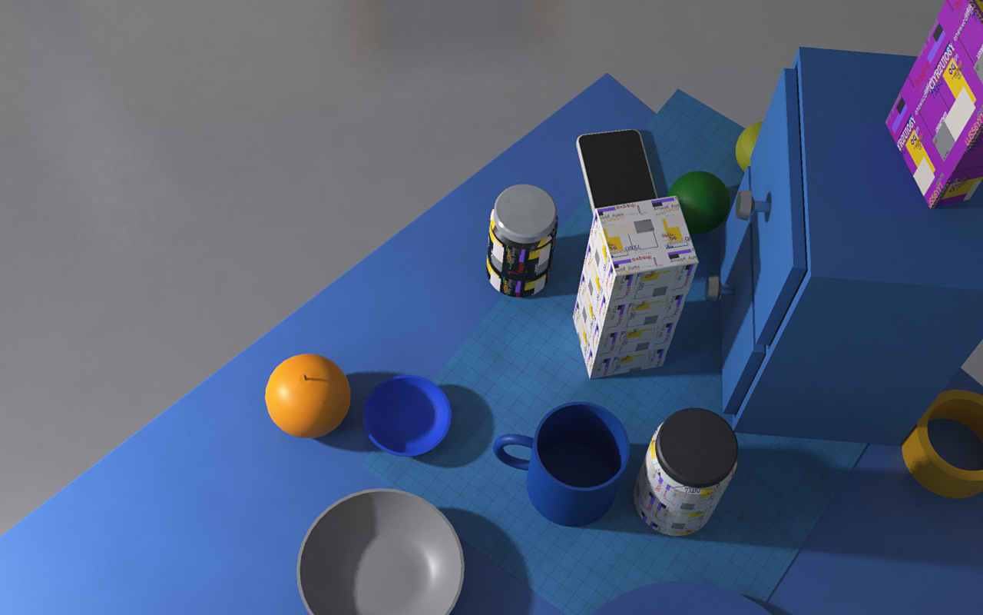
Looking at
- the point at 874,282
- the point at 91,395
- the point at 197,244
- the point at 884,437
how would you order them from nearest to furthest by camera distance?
the point at 874,282 → the point at 884,437 → the point at 91,395 → the point at 197,244

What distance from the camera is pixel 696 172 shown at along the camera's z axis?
144.8 cm

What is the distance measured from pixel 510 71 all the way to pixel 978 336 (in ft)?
4.52

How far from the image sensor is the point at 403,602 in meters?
1.27

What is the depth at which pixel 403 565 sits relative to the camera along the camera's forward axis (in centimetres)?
128.7

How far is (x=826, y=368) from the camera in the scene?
1.23 m

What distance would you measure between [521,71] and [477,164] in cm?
21.2

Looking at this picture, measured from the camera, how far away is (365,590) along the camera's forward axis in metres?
1.27

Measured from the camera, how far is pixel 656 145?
153.4 centimetres

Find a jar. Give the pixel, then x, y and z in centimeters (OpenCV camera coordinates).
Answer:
(521,241), at (3.0, -6.5, 133.3)

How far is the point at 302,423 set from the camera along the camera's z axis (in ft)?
4.25

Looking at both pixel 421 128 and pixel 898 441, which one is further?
pixel 421 128

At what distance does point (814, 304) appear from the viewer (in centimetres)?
113.3

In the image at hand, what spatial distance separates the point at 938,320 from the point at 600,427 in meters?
0.33

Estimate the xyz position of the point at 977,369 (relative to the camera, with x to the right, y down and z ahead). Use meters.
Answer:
(0.770, 0.098, 2.172)

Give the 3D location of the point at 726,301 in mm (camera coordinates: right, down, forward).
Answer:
(240, -6, 1396)

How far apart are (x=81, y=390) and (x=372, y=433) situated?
90.6cm
